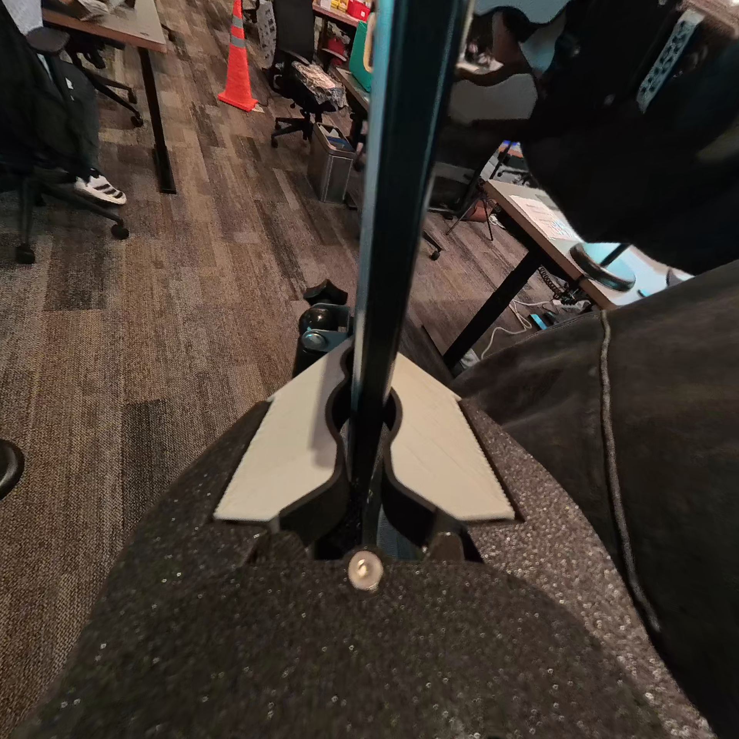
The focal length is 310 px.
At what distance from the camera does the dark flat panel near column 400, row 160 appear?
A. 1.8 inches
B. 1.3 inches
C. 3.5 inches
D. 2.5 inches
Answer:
A
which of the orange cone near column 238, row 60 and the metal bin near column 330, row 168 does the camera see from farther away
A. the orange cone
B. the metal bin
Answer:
A
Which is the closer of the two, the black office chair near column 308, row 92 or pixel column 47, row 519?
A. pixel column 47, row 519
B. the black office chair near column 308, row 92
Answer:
A
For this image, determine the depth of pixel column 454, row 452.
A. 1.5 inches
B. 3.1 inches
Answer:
B
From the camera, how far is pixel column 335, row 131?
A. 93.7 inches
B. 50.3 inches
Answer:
A
